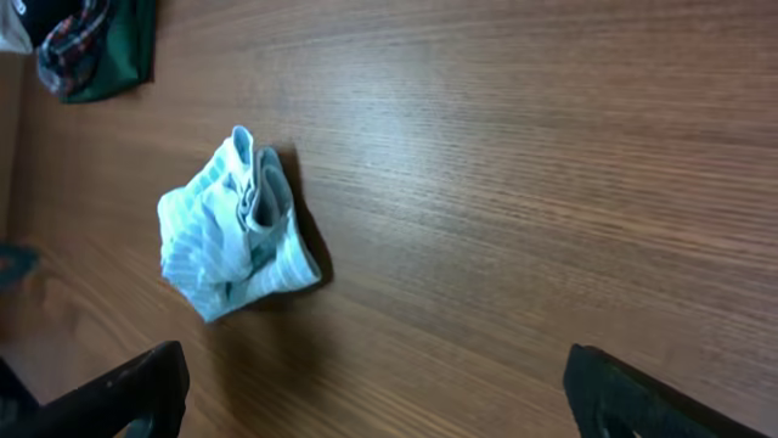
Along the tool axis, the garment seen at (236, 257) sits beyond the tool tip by 7.3 inches.
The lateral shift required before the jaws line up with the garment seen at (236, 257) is 4.5 inches to the left.
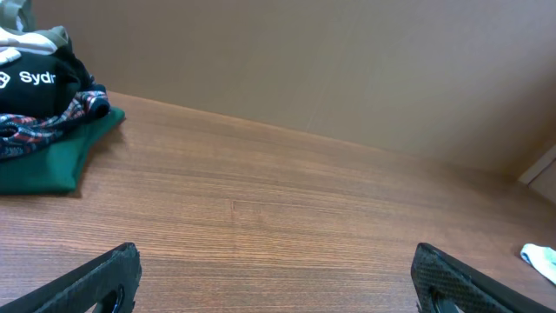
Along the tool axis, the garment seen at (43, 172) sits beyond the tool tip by 7.2 inches.
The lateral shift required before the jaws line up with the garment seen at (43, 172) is 9.6 inches to the left.
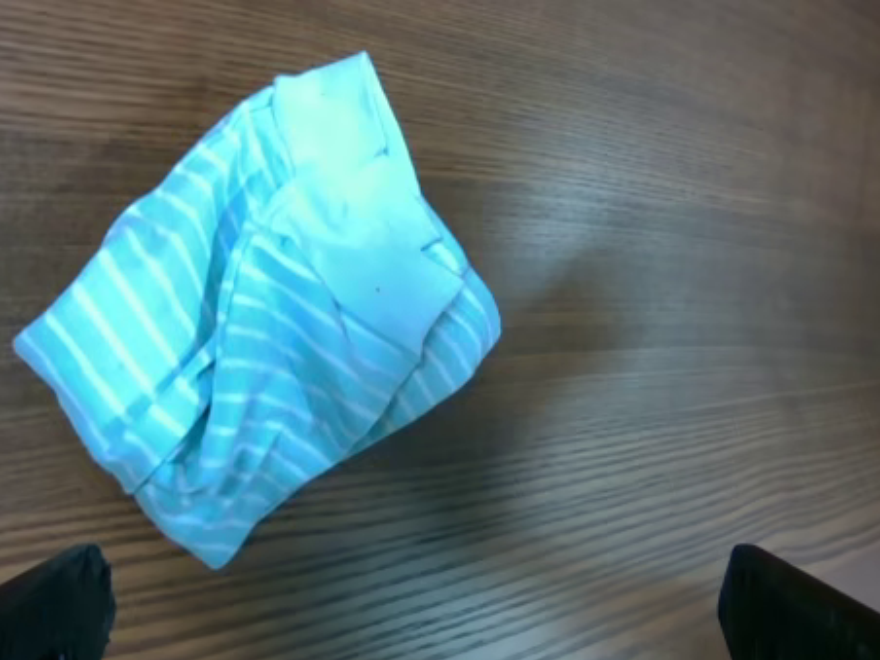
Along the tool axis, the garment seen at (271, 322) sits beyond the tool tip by 4.4 inches.
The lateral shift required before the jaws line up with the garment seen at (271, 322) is 1.8 inches to the left.
